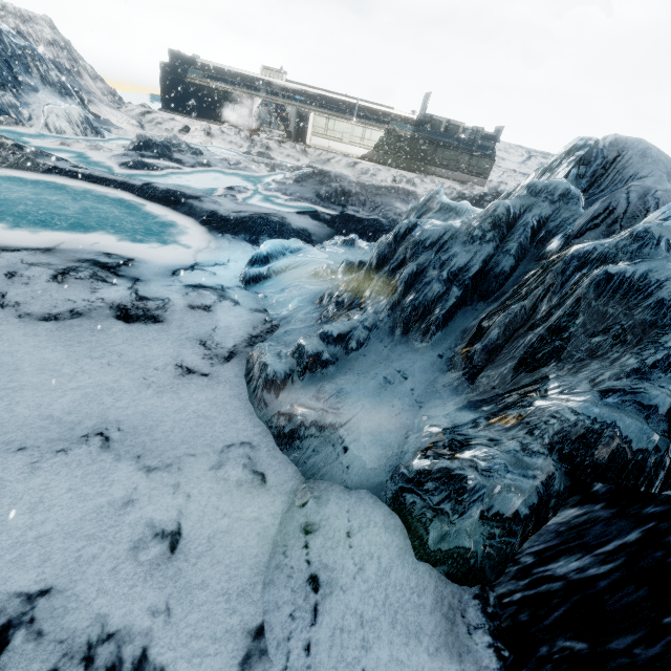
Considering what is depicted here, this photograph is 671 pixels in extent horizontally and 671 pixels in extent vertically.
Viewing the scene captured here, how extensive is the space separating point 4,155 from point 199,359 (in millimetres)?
14975

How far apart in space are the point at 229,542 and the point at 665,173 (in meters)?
8.17

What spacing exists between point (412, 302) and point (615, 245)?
8.33 feet

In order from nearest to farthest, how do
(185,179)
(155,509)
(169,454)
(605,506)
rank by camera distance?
(605,506) < (155,509) < (169,454) < (185,179)

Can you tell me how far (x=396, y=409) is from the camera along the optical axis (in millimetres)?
4742

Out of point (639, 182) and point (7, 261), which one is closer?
point (639, 182)

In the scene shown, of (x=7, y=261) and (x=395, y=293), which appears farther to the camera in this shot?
(x=7, y=261)

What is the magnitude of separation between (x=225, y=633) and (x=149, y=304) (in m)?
6.19

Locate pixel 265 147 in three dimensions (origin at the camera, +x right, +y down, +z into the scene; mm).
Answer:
(-6010, -16223, 28922)

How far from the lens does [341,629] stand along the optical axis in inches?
132

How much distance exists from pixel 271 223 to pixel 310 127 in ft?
82.3

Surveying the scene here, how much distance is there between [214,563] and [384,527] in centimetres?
198

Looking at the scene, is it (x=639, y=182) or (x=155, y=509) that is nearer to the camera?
(x=155, y=509)

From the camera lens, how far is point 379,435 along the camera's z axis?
4.57m

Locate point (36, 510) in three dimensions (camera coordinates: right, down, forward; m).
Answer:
(-3.44, 2.01, 3.86)

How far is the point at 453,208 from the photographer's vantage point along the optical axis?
9.12 metres

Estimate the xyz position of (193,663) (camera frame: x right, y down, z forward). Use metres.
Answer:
(-1.31, 3.01, 3.08)

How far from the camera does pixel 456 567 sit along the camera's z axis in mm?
3484

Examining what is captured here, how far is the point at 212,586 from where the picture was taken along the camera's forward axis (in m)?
3.61

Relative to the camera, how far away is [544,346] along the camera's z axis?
12.8 feet

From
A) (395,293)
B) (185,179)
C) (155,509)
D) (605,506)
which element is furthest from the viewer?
(185,179)

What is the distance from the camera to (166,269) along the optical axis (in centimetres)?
925

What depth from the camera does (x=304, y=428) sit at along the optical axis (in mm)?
5016
